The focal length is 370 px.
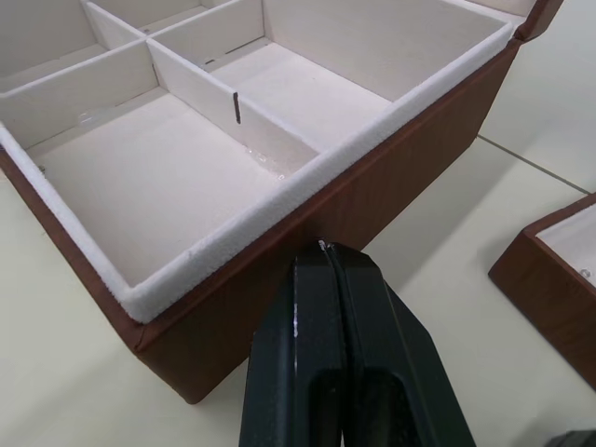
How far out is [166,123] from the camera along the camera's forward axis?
18.3cm

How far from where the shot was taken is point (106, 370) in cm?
10.9

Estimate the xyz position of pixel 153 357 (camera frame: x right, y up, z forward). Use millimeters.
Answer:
(-30, -28, 76)

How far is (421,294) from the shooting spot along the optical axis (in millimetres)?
131

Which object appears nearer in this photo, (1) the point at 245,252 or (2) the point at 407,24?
(1) the point at 245,252

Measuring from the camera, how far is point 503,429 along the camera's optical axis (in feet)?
0.34

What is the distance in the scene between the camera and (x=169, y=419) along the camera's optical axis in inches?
4.02

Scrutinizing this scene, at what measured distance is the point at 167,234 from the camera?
144 mm

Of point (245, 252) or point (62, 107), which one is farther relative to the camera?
point (62, 107)

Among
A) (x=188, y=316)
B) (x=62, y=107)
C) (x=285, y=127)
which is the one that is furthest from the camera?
(x=62, y=107)

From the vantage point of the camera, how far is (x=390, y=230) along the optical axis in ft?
0.48

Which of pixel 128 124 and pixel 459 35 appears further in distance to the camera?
pixel 128 124

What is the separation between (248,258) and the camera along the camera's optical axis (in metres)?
0.08

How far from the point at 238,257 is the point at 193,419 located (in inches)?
2.13

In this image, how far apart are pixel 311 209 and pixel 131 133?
128 mm

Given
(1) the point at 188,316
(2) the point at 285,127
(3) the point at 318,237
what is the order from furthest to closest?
(2) the point at 285,127 → (3) the point at 318,237 → (1) the point at 188,316

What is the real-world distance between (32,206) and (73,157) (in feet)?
0.30

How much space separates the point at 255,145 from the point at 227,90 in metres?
0.03

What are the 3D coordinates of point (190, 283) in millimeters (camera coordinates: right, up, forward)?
(-22, -13, 77)

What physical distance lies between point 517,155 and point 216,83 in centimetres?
14.8

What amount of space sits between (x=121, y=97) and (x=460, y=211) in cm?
17.6

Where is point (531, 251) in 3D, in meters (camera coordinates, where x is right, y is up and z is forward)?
(0.077, -0.009, 0.117)

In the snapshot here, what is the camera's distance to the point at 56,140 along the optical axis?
175mm
